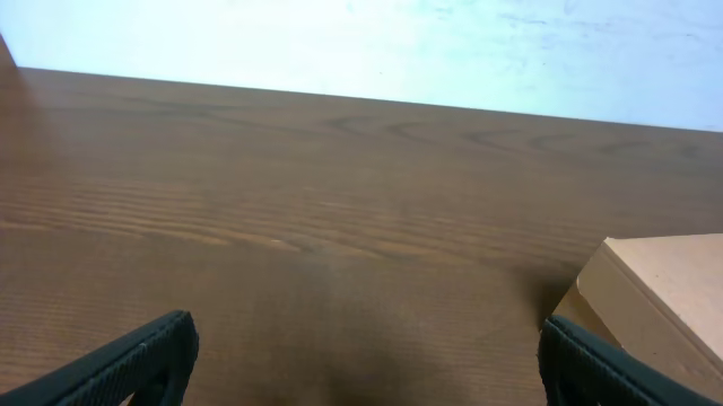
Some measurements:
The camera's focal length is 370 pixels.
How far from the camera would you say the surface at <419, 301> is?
Approx. 11.5 in

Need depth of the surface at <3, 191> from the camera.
Approx. 13.8 in

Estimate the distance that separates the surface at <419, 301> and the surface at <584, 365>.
Approx. 8.7 in

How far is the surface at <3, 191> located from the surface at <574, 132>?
Approx. 27.8 in

